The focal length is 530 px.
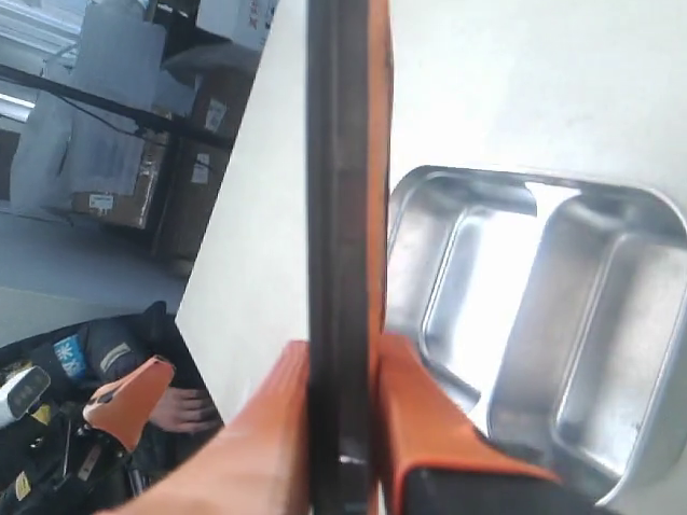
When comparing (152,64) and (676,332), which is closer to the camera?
(676,332)

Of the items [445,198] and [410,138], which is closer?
[445,198]

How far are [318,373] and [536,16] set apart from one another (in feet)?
1.302

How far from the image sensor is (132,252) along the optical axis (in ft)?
6.956

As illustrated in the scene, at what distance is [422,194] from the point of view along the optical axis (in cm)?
39.1

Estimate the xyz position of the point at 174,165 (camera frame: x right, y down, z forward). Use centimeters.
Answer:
(-59.0, -32.2, 184.4)

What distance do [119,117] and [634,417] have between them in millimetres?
1560

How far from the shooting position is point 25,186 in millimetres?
1811

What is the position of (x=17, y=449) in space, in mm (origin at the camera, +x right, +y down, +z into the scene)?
(-267, 158, 446)

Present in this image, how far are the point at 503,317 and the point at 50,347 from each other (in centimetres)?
107.3

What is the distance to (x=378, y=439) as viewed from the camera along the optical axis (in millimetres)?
97

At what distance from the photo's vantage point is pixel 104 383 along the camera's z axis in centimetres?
109.0

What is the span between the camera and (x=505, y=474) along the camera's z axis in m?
0.068

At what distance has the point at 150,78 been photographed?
73.27 inches

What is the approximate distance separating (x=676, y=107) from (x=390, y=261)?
0.667 feet

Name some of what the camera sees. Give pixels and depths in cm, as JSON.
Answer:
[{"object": "lunch box", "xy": [544, 312], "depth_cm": 30.2}, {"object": "lid", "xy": [341, 193], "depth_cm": 8.2}]

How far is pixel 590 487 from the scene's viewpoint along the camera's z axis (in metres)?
0.276

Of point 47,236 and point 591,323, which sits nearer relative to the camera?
point 591,323
